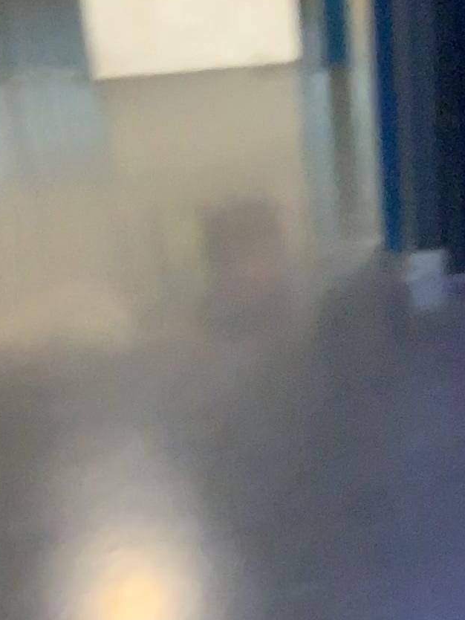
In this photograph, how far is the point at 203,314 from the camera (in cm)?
369

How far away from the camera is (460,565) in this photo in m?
2.35

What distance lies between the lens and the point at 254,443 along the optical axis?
2.90 m

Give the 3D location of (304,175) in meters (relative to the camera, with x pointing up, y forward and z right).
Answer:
(0.56, 4.95, 0.30)

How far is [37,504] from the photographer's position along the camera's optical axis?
2.73 m

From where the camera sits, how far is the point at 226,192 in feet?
16.0

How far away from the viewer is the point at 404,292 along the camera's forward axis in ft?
12.2

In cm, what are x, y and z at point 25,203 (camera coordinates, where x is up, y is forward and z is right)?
(44, 500, -85)

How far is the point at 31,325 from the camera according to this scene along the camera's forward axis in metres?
3.73

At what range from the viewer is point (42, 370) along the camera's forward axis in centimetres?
342

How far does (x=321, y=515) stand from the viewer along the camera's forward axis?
258 centimetres

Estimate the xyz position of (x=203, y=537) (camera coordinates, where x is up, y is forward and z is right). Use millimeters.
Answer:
(-477, 2540, -58)
